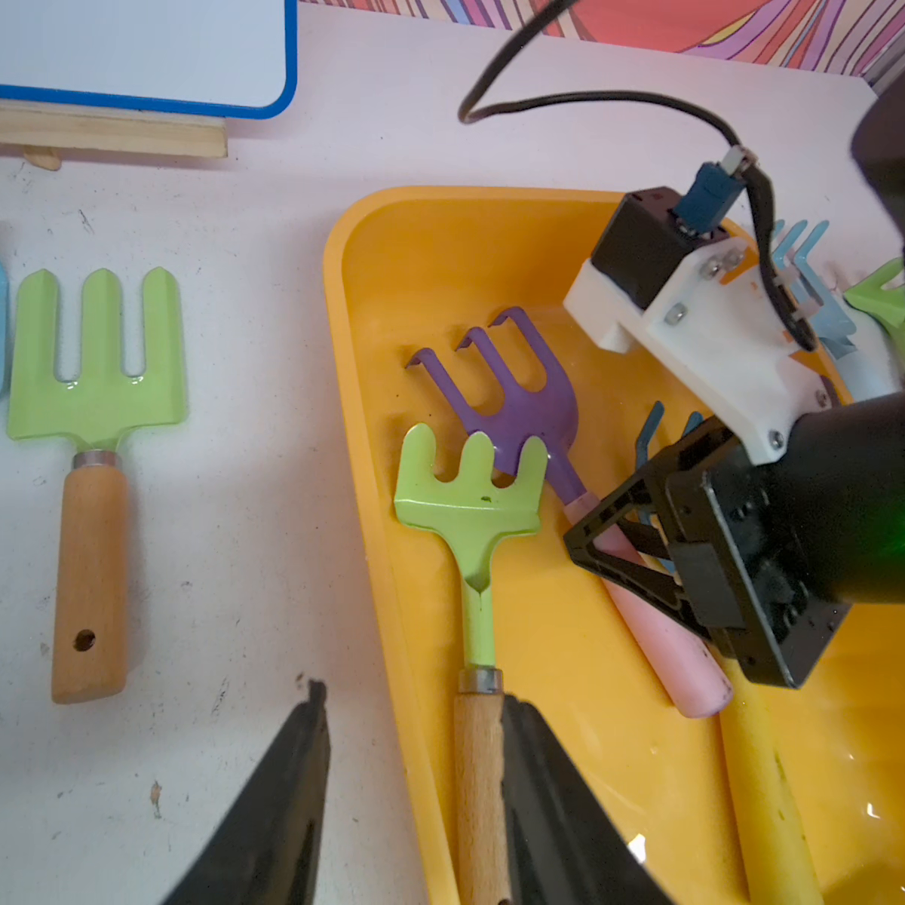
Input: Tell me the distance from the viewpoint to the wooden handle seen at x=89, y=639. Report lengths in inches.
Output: 7.0 inches.
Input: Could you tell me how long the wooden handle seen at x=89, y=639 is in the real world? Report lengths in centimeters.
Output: 8.1 centimeters.
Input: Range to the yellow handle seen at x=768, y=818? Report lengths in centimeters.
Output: 21.1 centimeters.
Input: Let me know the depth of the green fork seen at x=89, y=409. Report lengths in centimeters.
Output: 22.6 centimeters.
